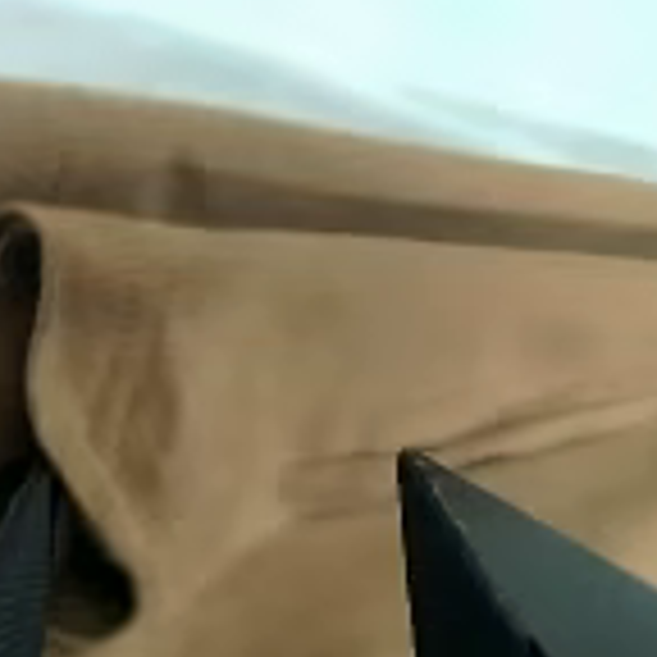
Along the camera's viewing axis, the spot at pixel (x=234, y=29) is 8 inches out.
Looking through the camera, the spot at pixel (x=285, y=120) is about 8 inches away.
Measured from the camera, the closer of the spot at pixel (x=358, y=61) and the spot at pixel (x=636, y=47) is the spot at pixel (x=358, y=61).
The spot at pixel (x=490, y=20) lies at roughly 11 inches from the camera.
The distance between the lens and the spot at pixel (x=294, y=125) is 9 inches.
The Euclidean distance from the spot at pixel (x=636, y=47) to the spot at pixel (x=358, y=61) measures 5 inches.
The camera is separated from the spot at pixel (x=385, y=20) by 9 inches.
